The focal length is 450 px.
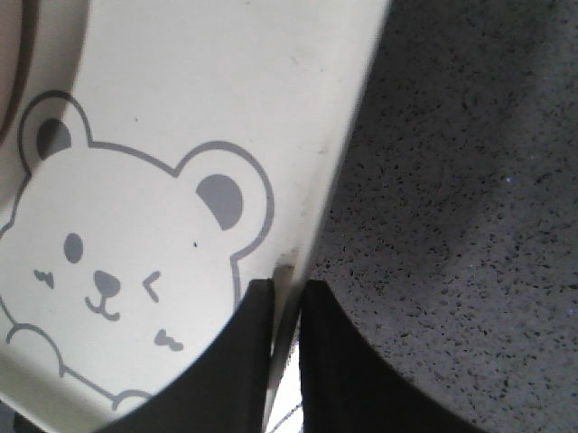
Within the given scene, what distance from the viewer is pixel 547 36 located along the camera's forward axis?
20.3cm

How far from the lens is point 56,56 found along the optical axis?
5.99 inches

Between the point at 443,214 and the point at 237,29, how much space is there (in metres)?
0.133

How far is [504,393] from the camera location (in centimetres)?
19.9

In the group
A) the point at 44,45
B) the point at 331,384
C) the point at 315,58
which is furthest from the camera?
the point at 44,45

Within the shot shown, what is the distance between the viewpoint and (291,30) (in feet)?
0.417

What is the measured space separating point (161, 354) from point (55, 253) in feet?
0.181

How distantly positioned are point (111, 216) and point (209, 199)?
1.52 inches

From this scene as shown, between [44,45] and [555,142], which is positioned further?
[555,142]

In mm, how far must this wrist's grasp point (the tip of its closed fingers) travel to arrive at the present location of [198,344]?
43

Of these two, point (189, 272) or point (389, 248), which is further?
point (389, 248)

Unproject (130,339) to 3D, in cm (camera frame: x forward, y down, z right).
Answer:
(15.6, 4.8, -5.5)

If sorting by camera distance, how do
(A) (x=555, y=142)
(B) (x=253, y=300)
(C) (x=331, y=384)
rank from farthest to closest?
(A) (x=555, y=142), (B) (x=253, y=300), (C) (x=331, y=384)

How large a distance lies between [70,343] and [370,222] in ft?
0.461

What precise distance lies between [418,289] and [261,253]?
4.29 inches

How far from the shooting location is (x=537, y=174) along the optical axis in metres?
0.200

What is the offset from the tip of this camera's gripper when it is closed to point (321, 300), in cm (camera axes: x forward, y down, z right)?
(-1.8, -0.7, 0.7)

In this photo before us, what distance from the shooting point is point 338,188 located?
231mm

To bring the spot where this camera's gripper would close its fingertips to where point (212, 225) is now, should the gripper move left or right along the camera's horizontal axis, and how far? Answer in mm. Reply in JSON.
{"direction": "left", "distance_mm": 24}

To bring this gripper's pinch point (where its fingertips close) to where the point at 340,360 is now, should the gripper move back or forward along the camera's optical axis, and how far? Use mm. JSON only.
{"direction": "back", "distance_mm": 42}

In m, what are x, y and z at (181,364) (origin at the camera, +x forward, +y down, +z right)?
(0.150, 0.054, -0.036)

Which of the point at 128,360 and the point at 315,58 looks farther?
the point at 128,360

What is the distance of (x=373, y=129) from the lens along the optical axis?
0.743 feet

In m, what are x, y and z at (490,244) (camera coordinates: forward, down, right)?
(0.205, 0.019, 0.092)

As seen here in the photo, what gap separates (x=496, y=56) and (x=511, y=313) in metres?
0.118

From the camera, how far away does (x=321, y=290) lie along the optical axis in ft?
0.356

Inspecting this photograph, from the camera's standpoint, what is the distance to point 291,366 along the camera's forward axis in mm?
233
